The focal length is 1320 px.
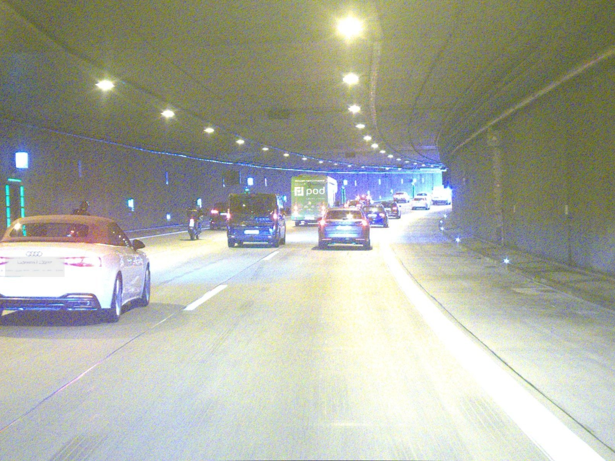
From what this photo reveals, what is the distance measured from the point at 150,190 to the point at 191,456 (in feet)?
191

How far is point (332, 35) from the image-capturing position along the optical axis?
27.6 meters

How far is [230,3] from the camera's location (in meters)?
25.0

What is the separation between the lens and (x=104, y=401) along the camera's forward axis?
10.4 metres

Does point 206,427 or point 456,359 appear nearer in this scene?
point 206,427

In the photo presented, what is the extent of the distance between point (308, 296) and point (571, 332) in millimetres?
7028

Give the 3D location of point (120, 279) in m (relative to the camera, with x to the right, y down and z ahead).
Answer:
(-2.29, 0.60, 16.16)

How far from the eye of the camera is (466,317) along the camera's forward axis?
18.7 m

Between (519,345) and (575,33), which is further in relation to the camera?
(575,33)

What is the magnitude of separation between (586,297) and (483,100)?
977 inches

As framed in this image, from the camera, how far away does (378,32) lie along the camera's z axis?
90.2 feet

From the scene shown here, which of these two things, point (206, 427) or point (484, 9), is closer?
point (206, 427)

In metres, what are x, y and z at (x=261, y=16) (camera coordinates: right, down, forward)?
(-0.91, -4.22, 26.07)

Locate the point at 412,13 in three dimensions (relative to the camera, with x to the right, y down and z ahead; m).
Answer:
(2.07, -4.26, 25.93)

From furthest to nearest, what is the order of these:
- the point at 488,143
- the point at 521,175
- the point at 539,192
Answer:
the point at 488,143 → the point at 521,175 → the point at 539,192

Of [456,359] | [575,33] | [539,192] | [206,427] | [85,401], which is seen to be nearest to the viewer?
[206,427]

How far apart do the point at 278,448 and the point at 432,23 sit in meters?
19.2

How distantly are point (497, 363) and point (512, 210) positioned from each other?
29809mm

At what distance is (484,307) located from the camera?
20590 millimetres

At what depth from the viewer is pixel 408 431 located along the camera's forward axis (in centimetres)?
912

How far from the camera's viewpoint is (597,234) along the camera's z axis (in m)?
26.8

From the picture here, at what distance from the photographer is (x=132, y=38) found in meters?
27.5

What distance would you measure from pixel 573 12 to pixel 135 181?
128ft
